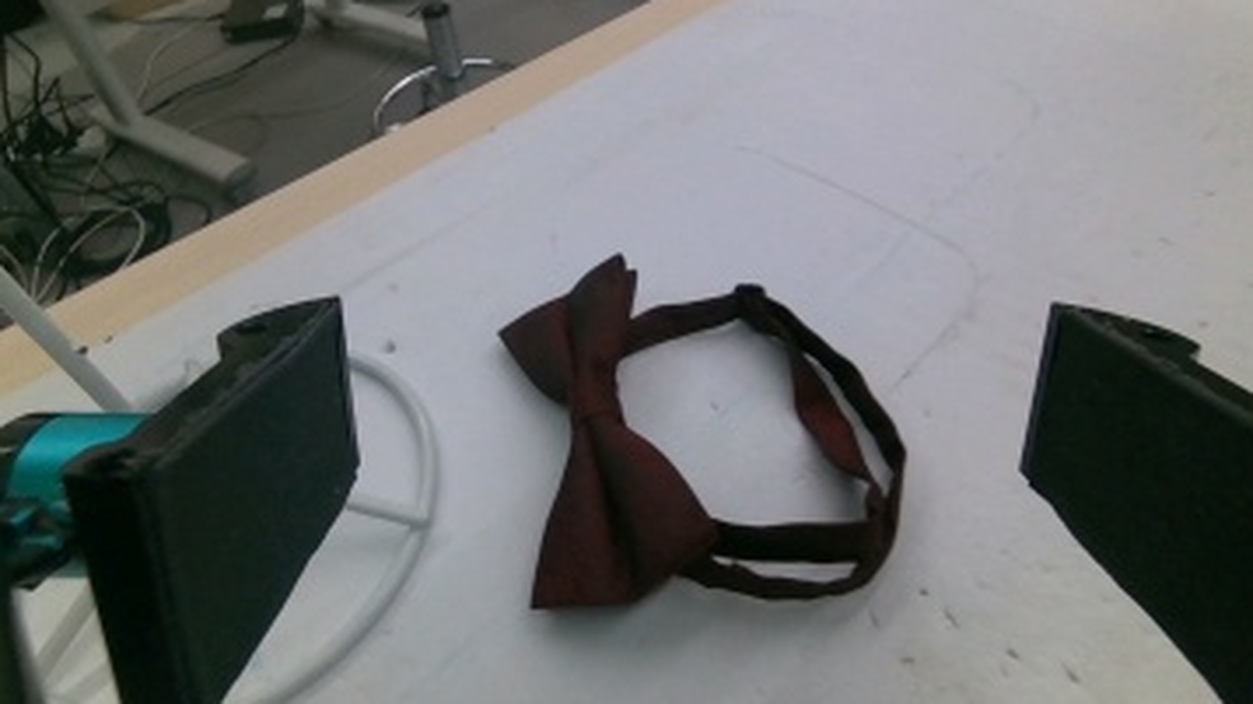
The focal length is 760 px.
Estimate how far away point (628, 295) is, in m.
0.271
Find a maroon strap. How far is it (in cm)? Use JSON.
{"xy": [635, 534], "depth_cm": 20.9}
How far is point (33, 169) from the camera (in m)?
1.592
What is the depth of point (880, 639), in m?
0.206
